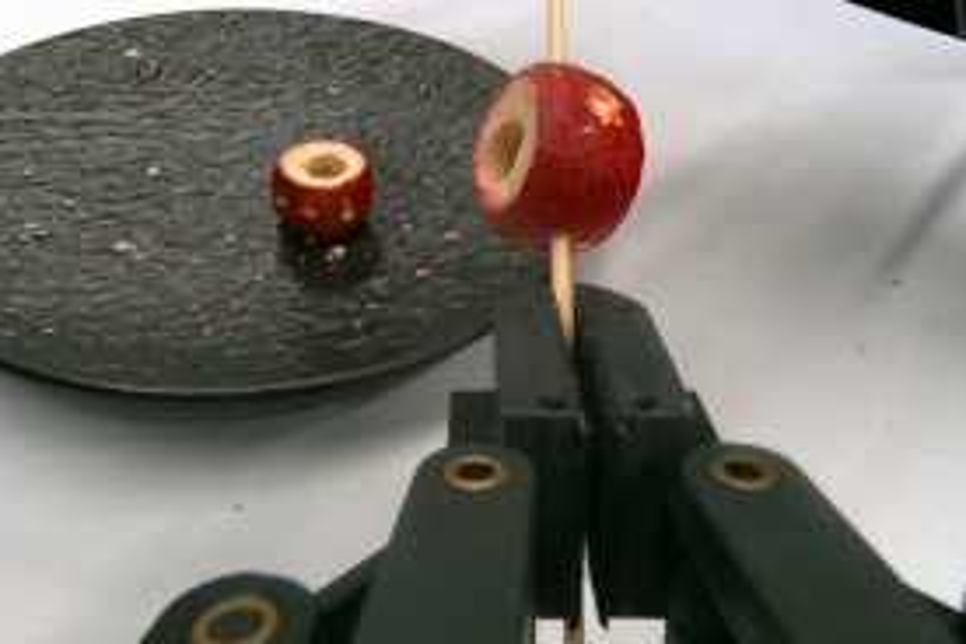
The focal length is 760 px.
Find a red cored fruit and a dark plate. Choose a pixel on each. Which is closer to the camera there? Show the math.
Red cored fruit: pixel (561, 148), depth ≈ 9.8 cm
Dark plate: pixel (71, 243), depth ≈ 21.1 cm
Comparison: 9.8 < 21.1
Answer: red cored fruit
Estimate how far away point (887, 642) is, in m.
0.050
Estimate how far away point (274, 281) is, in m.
0.213
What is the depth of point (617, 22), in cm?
41.0
